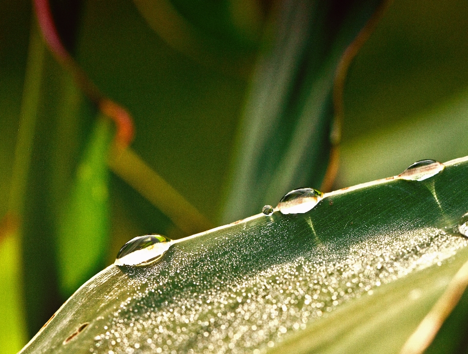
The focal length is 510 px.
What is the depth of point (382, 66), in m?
0.051
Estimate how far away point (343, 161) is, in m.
0.050
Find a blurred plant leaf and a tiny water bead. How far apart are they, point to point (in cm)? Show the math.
Blurred plant leaf: at (86, 213), depth ≈ 4.8 cm
Tiny water bead: at (143, 250), depth ≈ 4.0 cm
Offset in the image plane ≈ 0.7 cm
Depth offset = 4.8 − 4.0 = 0.8 cm
Distance = √(offset in the image plane² + depth offset²) = √(0.7² + 0.8²) = 1.1 cm
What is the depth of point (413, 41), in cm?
5.1
